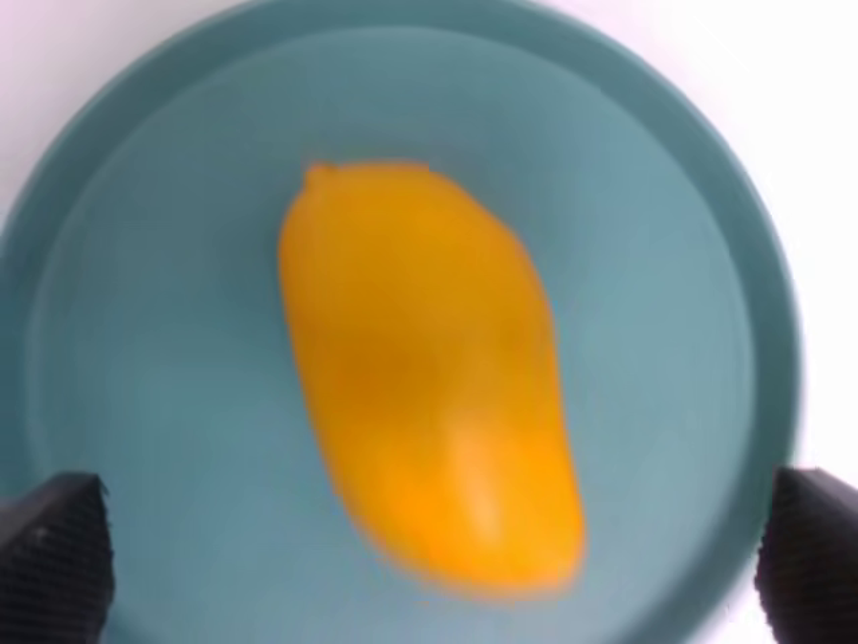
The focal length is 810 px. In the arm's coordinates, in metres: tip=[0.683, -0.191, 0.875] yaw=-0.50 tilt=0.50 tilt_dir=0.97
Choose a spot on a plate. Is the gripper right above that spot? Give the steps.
Plate: pixel (670, 269)
Spot straight below the gripper: (416, 484)
Gap right in the picture: about 0.080 m
Gap up in the picture: about 0.058 m
Picture right, in the arm's axes = (cos(yaw), sin(yaw)) = (cos(-0.50), sin(-0.50)) = (0.878, -0.479)
Picture up, in the arm's axes = (-sin(yaw), cos(yaw)) = (0.479, 0.878)
Move = gap right * picture right + gap up * picture up = 0.080 * (0.878, -0.479) + 0.058 * (0.479, 0.878) = (0.098, 0.013) m
Target = tip + move = (0.683, -0.191) + (0.098, 0.013) = (0.781, -0.178) m
Length of the move = sqrt(0.098^2 + 0.013^2) = 0.099 m
Lined up (within 0.02 m)? 0.099 >= 0.02, so no
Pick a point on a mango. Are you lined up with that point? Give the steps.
Mango: pixel (426, 372)
Spot straight below the gripper: (416, 484)
Gap right in the picture: about 0.002 m
Gap up in the picture: about 0.025 m
Picture right, in the arm's axes = (cos(yaw), sin(yaw)) = (cos(-0.50), sin(-0.50)) = (0.878, -0.479)
Picture up, in the arm's axes = (-sin(yaw), cos(yaw)) = (0.479, 0.878)
Move = gap right * picture right + gap up * picture up = 0.002 * (0.878, -0.479) + 0.025 * (0.479, 0.878) = (0.014, 0.021) m
Target = tip + move = (0.683, -0.191) + (0.014, 0.021) = (0.697, -0.170) m
Length of the move = sqrt(0.014^2 + 0.021^2) = 0.025 m
Lined up (within 0.02 m)? 0.025 >= 0.02, so no
